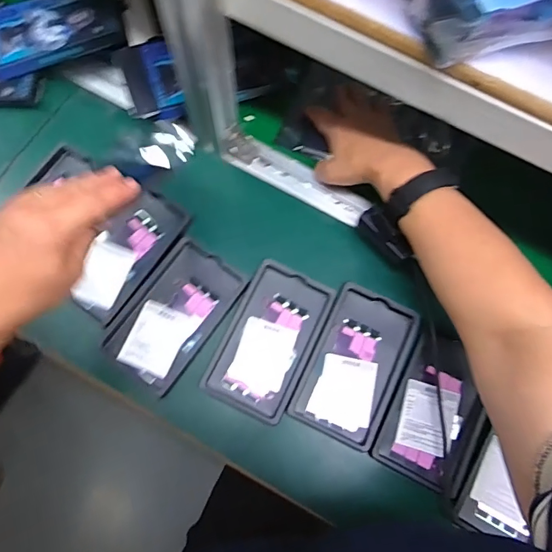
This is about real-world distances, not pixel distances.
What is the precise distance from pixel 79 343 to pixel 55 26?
384 mm

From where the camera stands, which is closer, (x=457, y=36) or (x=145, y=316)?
(x=457, y=36)

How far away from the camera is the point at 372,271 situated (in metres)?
0.52

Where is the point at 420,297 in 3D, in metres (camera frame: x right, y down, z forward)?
(0.161, 0.024, 0.484)

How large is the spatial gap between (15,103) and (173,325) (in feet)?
1.15

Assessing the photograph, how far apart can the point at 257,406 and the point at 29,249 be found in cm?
26.6

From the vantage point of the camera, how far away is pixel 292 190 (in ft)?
1.78

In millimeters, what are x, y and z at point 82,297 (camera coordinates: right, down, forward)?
(-212, 23, 475)

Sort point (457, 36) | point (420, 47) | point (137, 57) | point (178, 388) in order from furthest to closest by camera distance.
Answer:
point (137, 57)
point (178, 388)
point (420, 47)
point (457, 36)

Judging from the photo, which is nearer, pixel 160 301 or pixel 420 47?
pixel 420 47

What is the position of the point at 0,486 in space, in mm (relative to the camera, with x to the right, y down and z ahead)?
(-681, 520, 1069)

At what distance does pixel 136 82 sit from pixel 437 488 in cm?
54.6

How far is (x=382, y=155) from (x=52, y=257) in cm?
31.9

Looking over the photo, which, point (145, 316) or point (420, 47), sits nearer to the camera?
point (420, 47)

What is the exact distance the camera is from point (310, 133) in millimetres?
544

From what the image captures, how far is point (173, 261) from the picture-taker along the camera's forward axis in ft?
1.61

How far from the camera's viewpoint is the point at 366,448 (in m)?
0.44

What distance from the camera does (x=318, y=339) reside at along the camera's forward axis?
47.8 cm

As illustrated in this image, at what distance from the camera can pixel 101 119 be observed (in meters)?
0.54

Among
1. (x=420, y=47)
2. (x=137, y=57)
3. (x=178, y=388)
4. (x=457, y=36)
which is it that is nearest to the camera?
(x=457, y=36)

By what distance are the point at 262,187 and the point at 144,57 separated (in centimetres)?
20.4

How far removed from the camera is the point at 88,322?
46.9 cm

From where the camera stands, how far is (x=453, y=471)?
435mm
